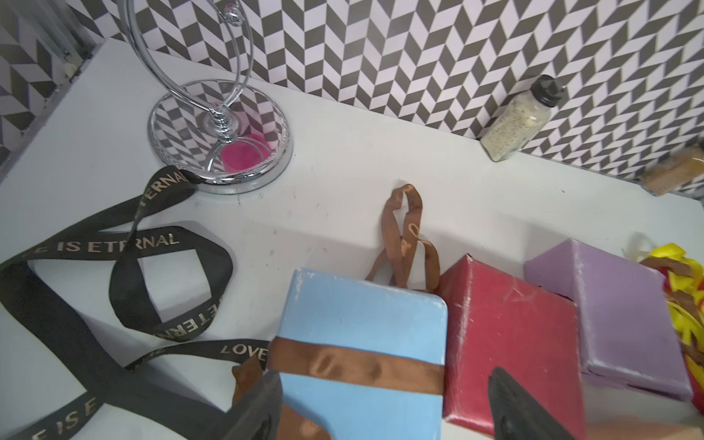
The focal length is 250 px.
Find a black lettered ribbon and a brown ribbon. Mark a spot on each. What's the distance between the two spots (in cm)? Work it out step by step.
Black lettered ribbon: at (113, 385), depth ≈ 20.0 cm
Brown ribbon: at (331, 362), depth ≈ 18.2 cm
Offset across the image ≈ 18.2 cm
Depth offset = 20.0 − 18.2 = 1.8 cm
Straight-line distance = √(offset across the image² + depth offset²) = √(18.2² + 1.8²) = 18.3 cm
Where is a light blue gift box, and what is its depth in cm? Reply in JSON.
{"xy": [338, 310], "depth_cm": 19.6}
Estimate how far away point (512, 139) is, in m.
0.39
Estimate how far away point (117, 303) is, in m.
0.22
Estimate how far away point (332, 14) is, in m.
0.31
